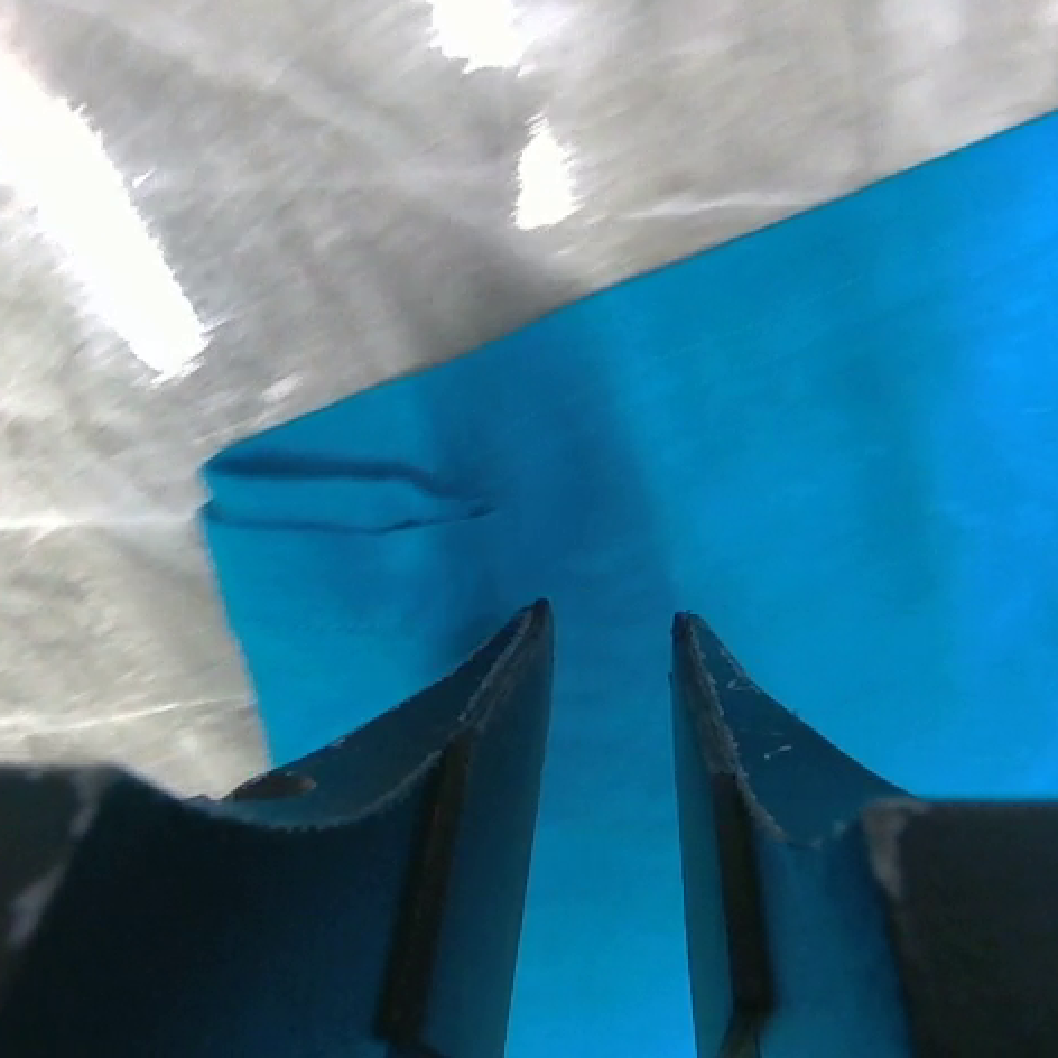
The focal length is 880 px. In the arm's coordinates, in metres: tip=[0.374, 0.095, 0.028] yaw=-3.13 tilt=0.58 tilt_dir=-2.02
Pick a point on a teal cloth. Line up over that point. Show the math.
Teal cloth: pixel (989, 440)
Going straight down, the gripper lands at: (591, 593)
Offset right in the picture ≈ 0.077 m
Offset up in the picture ≈ 0.025 m
Picture right, in the arm's axes = (cos(yaw), sin(yaw)) = (cos(-3.13), sin(-3.13)) = (-1.000, -0.012)
Picture up, in the arm's axes = (-sin(yaw), cos(yaw)) = (0.012, -1.000)
Move = offset right × picture right + offset up × picture up = 0.077 × (-1.000, -0.012) + 0.025 × (0.012, -1.000) = (-0.077, -0.026) m
New position = tip + move = (0.374, 0.095) + (-0.077, -0.026) = (0.297, 0.069) m
Distance to move = √((-0.077)² + (-0.026)²) = 0.081 m
Lined up to begin with (within 0.02 m)? 0.081 ≥ 0.02, so no
